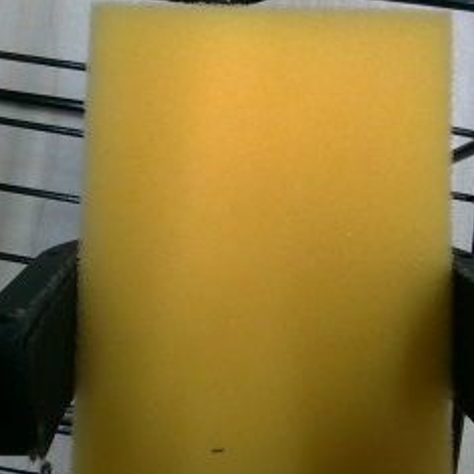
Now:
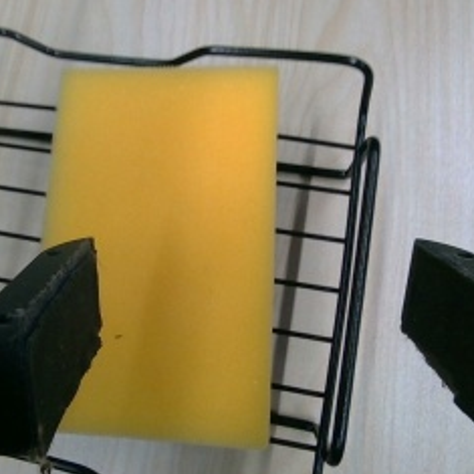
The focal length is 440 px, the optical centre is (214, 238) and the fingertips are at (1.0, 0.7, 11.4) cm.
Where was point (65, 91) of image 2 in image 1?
[96, 35]
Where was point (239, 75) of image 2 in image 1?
[384, 25]
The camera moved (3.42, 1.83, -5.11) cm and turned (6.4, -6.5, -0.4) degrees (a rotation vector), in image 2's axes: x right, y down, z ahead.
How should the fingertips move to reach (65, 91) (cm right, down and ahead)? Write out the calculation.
Same point in image 1: (96, 35)
Lens distortion: small
Without the rotation = (96, 35) rotated by (-6.4, 6.5, 0.4) degrees = (153, 95)
Disparity in x = 153 - 65 = 88 px
Pixels from centre = 153 - 214 = -61 px
Depth = (focal length * move right - pixels from centre * move ahead) / disparity = (440 * 3.42 - (-61) * (-5.11)) / 88 = (1504.8 - 311.71) / 88 = 1193.09 / 88 = 13.6 cm
Right of the camera = (x - centre x) * depth / focal length = (65 - 214) * 13.6 / 440 = -4.6 cm
Down from the camera = (y - centre y) * depth / focal length = (91 - 238) * 13.6 / 440 = -4.5 cm
Offset = (right, down, depth) - fingertips = (-4.6, -4.5, 13.6) - (1.0, 0.7, 11.4) = (-5.6, -5.2, 2.2) cm
If I closed now, would that point be between the fingertips? no
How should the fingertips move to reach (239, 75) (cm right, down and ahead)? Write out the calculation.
Same point in image 1: (384, 25)
Lens distortion: small
Without the rotation = (384, 25) rotated by (-6.4, 6.5, 0.4) degrees = (436, 75)
Disparity in x = 436 - 239 = 197 px
Pixels from centre = 436 - 214 = 222 px
Depth = (focal length * move right - pixels from centre * move ahead) / disparity = (440 * 3.42 - 222 * (-5.11)) / 197 = (1504.8 - (-1134.42)) / 197 = 2639.22 / 197 = 13.4 cm
Right of the camera = (x - centre x) * depth / focal length = (239 - 214) * 13.4 / 440 = 0.8 cm
Down from the camera = (y - centre y) * depth / focal length = (75 - 238) * 13.4 / 440 = -5.0 cm
Offset = (right, down, depth) - fingertips = (0.8, -5.0, 13.4) - (1.0, 0.7, 11.4) = (-0.2, -5.7, 2.0) cm
If I closed now, would that point be between the fingertips? no
